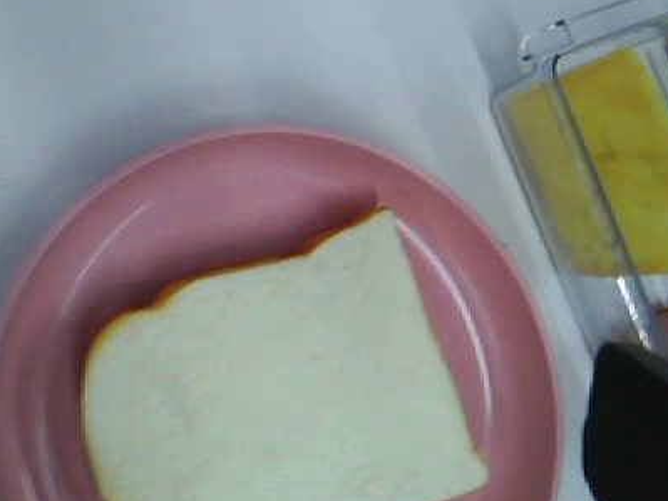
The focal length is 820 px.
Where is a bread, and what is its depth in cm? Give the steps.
Position in the image: (272, 411)
Edges: (95, 475), (437, 346)
Span in pixels = sqrt((437 - 95)**2 + (475 - 346)**2) = 366 px
True span ~ 12.9 cm
Depth = focal length * true span / span in pixels = 820 * 12.9 / 366 = 28.9 cm
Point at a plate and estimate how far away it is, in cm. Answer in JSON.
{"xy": [231, 196], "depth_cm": 31.2}
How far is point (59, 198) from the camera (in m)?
0.306
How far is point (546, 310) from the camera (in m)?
0.352
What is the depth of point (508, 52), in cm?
36.3
